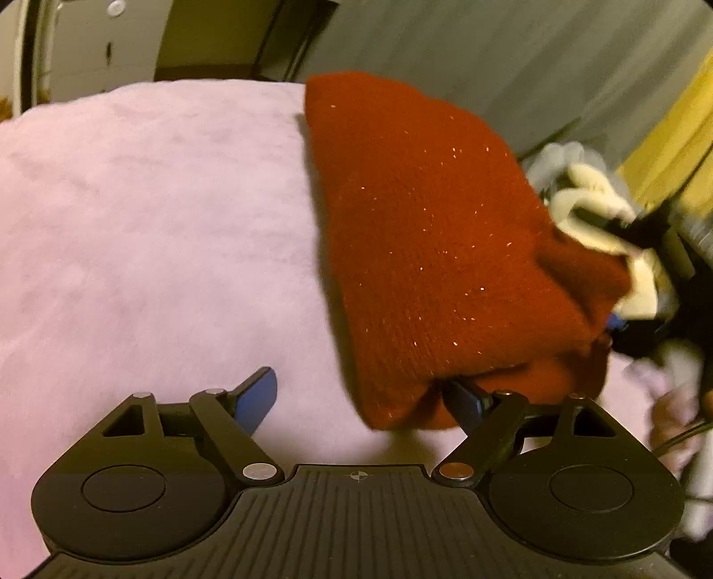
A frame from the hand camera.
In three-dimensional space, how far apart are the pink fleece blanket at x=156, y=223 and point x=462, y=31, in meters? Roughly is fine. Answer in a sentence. The straight-line distance between the pink fleece blanket at x=156, y=223 and point x=462, y=31 is 1.22 metres.
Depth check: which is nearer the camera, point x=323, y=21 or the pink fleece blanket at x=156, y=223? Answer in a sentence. Looking at point x=323, y=21 and the pink fleece blanket at x=156, y=223, the camera sits closer to the pink fleece blanket at x=156, y=223.
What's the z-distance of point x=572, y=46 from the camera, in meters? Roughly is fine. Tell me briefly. The camera depth at point x=572, y=46 is 0.69 metres.
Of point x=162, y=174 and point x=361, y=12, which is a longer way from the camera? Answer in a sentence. Between point x=361, y=12 and point x=162, y=174, the one that lies farther from the camera is point x=361, y=12.
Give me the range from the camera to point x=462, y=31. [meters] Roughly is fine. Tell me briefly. The depth of point x=462, y=31 is 0.86 metres.
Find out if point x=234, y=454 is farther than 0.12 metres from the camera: Nope
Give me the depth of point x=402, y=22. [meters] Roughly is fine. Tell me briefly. The camera sees point x=402, y=22 at a depth of 0.96 metres.
